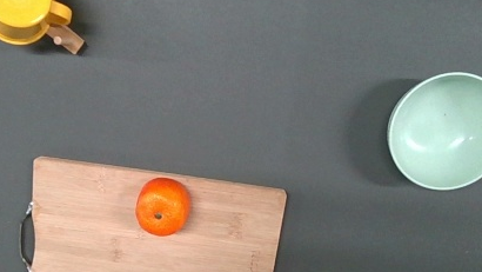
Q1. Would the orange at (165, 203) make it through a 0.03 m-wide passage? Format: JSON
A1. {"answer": false}

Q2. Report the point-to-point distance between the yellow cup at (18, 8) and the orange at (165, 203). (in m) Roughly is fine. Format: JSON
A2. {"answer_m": 0.26}

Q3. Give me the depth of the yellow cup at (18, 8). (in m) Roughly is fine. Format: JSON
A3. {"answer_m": 0.46}

